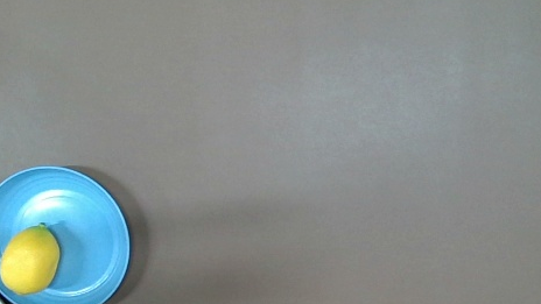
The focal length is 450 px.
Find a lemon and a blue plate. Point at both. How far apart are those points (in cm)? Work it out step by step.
Lemon: pixel (28, 264), depth ≈ 53.8 cm
Blue plate: pixel (57, 196), depth ≈ 58.3 cm
Difference in the image plane ≈ 8.5 cm
Depth difference = 58.3 - 53.8 = 4.5 cm
Straight-line distance = √(difference in the image plane² + depth difference²) = √(8.5² + 4.5²) = 9.6 cm
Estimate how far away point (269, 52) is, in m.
0.562
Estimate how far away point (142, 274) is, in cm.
60.5
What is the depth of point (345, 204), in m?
0.584
